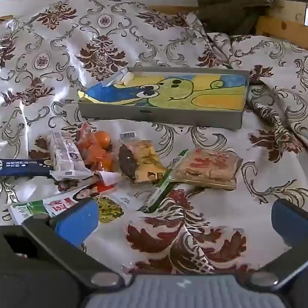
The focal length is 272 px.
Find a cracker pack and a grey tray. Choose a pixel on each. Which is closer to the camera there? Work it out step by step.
Cracker pack: at (207, 169), depth ≈ 36.3 cm
Grey tray: at (160, 115), depth ≈ 52.1 cm
Compare the depths: 36.3 < 52.1
Closer to the camera: cracker pack
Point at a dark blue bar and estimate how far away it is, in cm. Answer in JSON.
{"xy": [14, 167], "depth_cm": 34.9}
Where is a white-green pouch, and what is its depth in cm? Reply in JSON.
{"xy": [50, 206], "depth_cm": 30.8}
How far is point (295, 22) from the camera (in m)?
0.714
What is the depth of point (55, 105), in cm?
59.1
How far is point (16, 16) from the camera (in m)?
1.115
